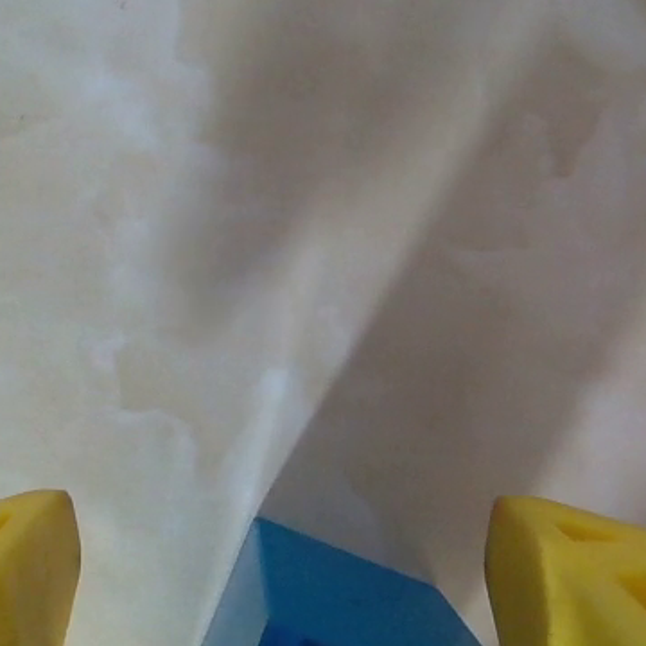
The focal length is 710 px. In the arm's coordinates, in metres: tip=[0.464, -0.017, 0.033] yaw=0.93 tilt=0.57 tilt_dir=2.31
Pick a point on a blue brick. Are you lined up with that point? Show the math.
Blue brick: at (343, 625)
Going straight down, the gripper lands at: (283, 529)
Error right in the picture ≈ 0.005 m
Error up in the picture ≈ -0.006 m
Picture right, in the arm's axes = (cos(yaw), sin(yaw)) = (cos(0.93), sin(0.93)) = (0.598, 0.802)
Picture up, in the arm's axes = (-sin(yaw), cos(yaw)) = (-0.802, 0.598)
Move = error right * picture right + error up * picture up = 0.005 * (0.598, 0.802) + (-0.006) * (-0.802, 0.598) = (0.008, 0.000) m
Goal = tip + move = (0.464, -0.017) + (0.008, 0.000) = (0.472, -0.017) m
Length of the move = sqrt(0.008^2 + 0.000^2) = 0.008 m
Lined up (within 0.02 m)? 0.008 < 0.02, so yes
